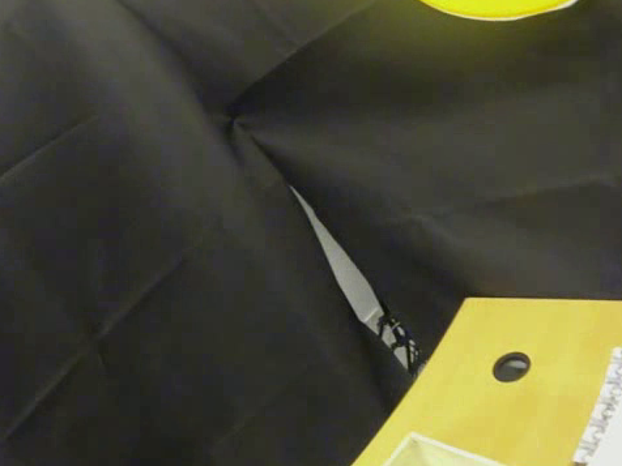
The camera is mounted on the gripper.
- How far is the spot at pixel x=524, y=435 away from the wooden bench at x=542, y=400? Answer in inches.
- About 2.4 inches.
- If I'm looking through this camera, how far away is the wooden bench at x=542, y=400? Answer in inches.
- About 17.8 inches.
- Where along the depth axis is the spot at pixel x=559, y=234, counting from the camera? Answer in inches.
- About 23.3 inches.
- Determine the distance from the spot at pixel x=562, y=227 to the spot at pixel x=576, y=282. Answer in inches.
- About 4.2 inches.
